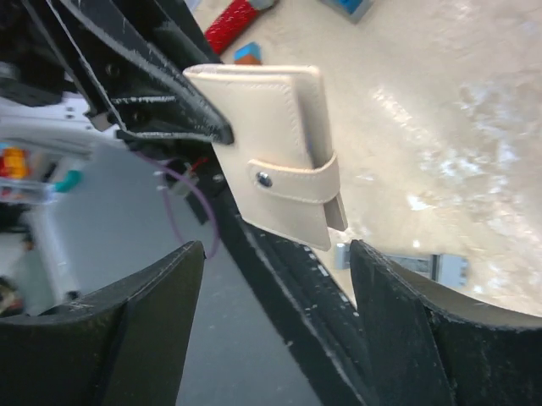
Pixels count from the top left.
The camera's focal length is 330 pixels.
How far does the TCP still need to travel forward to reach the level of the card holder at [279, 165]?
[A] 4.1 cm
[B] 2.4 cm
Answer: [A] 4.1 cm
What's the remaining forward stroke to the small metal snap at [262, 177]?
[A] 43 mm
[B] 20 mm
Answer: [A] 43 mm
